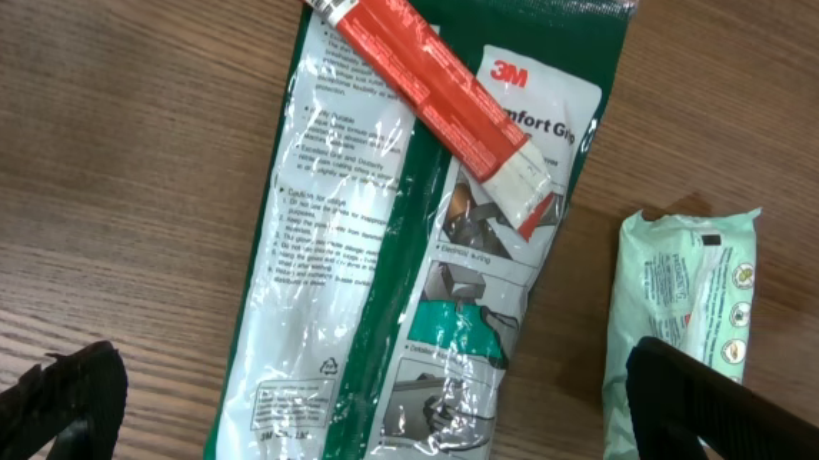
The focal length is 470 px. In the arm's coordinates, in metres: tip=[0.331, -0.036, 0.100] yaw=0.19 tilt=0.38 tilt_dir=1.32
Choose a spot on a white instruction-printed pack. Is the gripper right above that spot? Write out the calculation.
White instruction-printed pack: at (396, 267)
Where the gripper would land: (344, 257)
Gap right in the picture ≈ 0.022 m
Gap up in the picture ≈ -0.005 m
Picture right, in the arm's axes = (cos(yaw), sin(yaw)) = (cos(0.19), sin(0.19)) = (0.982, 0.189)
Picture up, in the arm's axes = (-sin(yaw), cos(yaw)) = (-0.189, 0.982)
Move = gap right · picture right + gap up · picture up = 0.022 · (0.982, 0.189) + (-0.005) · (-0.189, 0.982) = (0.023, -0.001) m
New position = tip + move = (0.331, -0.036) + (0.023, -0.001) = (0.354, -0.037) m
Length of the move = √(0.023² + (-0.001)²) = 0.023 m
Lined up (within 0.02 m)? 0.023 ≥ 0.02, so no
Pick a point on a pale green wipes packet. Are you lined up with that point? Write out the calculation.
Pale green wipes packet: at (682, 290)
Where the gripper would land: (344, 257)
Gap right in the picture ≈ 0.150 m
Gap up in the picture ≈ -0.017 m
Picture right, in the arm's axes = (cos(yaw), sin(yaw)) = (cos(0.19), sin(0.19)) = (0.982, 0.189)
Picture up, in the arm's axes = (-sin(yaw), cos(yaw)) = (-0.189, 0.982)
Move = gap right · picture right + gap up · picture up = 0.150 · (0.982, 0.189) + (-0.017) · (-0.189, 0.982) = (0.151, 0.012) m
New position = tip + move = (0.331, -0.036) + (0.151, 0.012) = (0.482, -0.024) m
Length of the move = √(0.151² + 0.012²) = 0.151 m
Lined up (within 0.02 m)? 0.151 ≥ 0.02, so no
